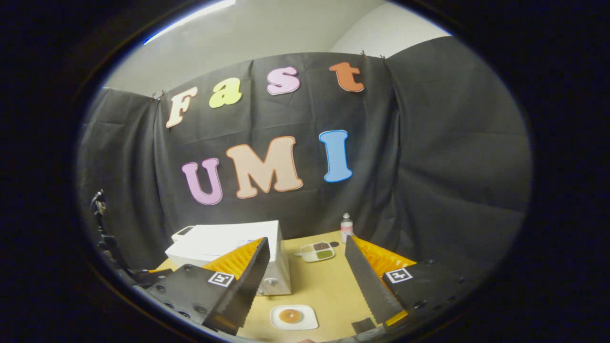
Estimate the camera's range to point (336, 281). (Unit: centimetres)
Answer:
44.8
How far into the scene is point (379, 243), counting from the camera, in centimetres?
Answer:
88.5
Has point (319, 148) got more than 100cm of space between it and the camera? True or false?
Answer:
False.
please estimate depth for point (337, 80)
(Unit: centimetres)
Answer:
75.3
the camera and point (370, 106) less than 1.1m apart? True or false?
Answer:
True.
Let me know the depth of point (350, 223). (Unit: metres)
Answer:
0.691
